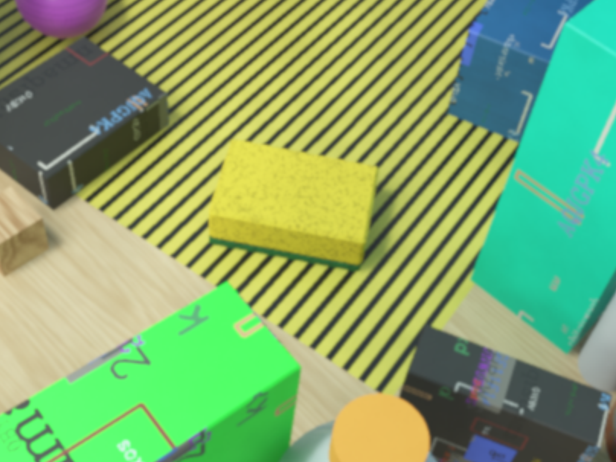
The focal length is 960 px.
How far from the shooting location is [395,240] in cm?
55.8

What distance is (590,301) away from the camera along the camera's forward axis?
0.480m

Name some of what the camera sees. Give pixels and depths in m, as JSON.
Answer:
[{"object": "box", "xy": [520, 35], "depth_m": 0.567}]

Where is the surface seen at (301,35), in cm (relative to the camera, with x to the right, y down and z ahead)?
(-0.5, -13.4, 65.7)

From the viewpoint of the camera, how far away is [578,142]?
42.4 centimetres

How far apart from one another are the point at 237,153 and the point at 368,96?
120 millimetres

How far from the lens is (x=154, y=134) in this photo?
0.590 metres

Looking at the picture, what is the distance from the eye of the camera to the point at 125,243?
54.3cm

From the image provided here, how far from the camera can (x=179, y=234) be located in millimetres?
549

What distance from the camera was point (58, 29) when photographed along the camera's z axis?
609mm

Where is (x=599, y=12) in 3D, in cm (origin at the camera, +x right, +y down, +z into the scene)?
(12.3, -9.2, 39.8)

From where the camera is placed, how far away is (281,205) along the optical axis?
528mm
